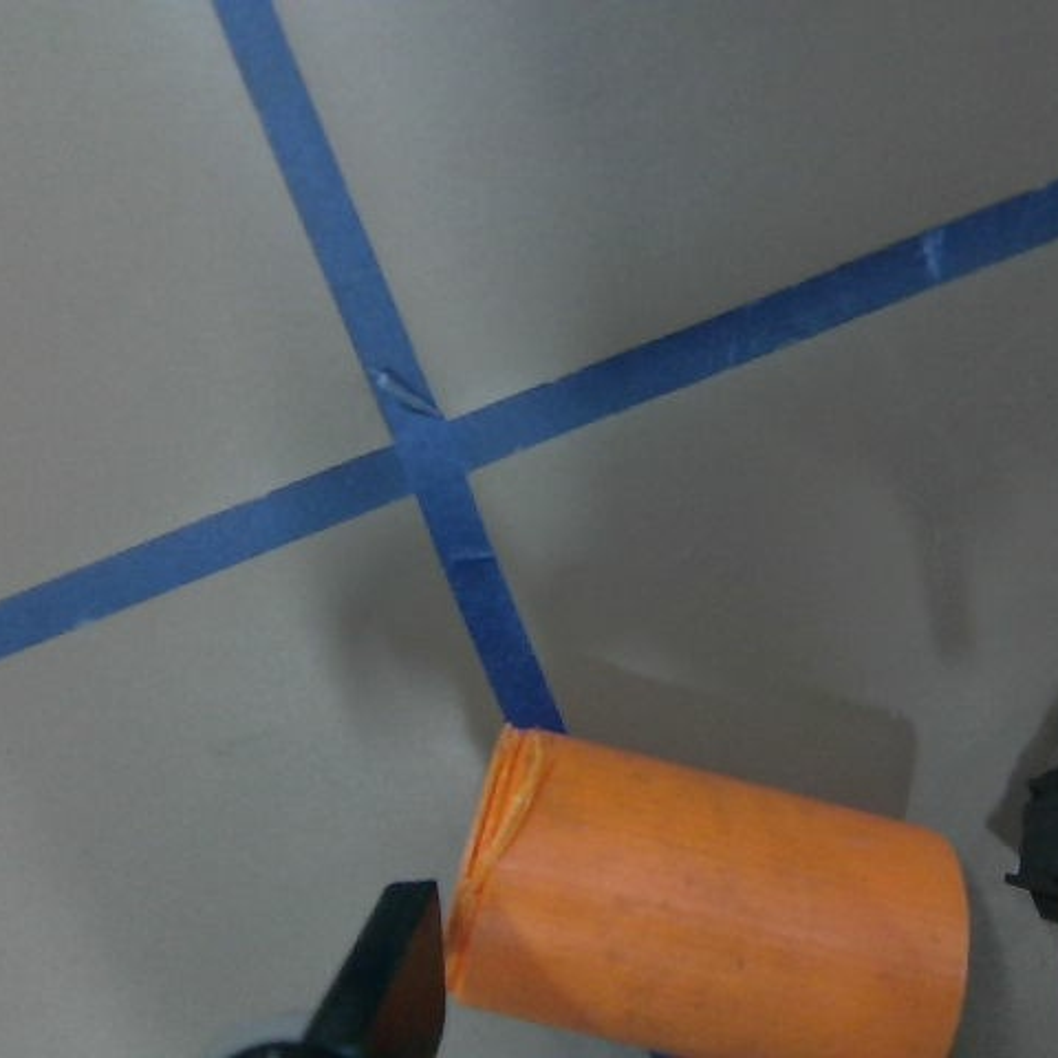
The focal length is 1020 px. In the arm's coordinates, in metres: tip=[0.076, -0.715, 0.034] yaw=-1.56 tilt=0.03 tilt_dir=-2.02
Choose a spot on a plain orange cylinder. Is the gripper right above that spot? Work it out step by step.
Plain orange cylinder: pixel (715, 913)
Spot straight below the gripper: (743, 895)
Gap right in the image ≈ -0.005 m
Gap up in the image ≈ -0.002 m
Image right, in the arm's axes = (cos(yaw), sin(yaw)) = (cos(-1.56), sin(-1.56)) = (0.011, -1.000)
Image up, in the arm's axes = (-sin(yaw), cos(yaw)) = (1.000, 0.011)
Move = gap right × image right + gap up × image up = -0.005 × (0.011, -1.000) + (-0.002) × (1.000, 0.011) = (-0.002, 0.005) m
Target = tip + move = (0.076, -0.715) + (-0.002, 0.005) = (0.074, -0.710) m
Length of the move = √((-0.002)² + 0.005²) = 0.005 m
Lined up (within 0.02 m)? 0.005 < 0.02, so yes
